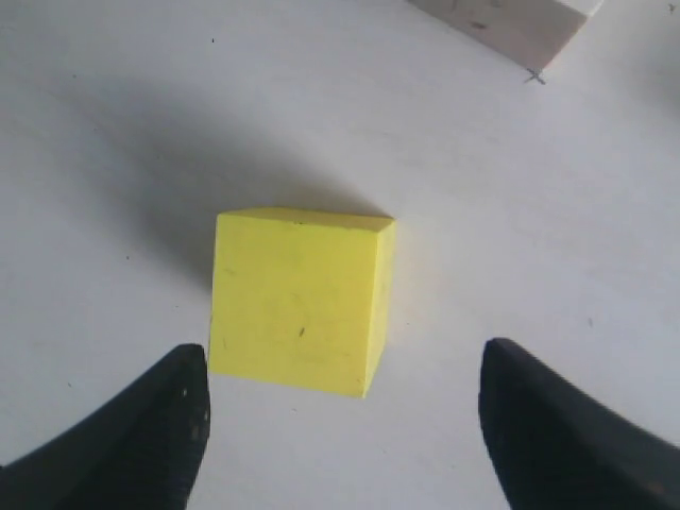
**Fingertips to the yellow cube seen at [303, 276]: how far? Tell me briefly.**
The fingertips are 6.8cm from the yellow cube seen at [303, 276].

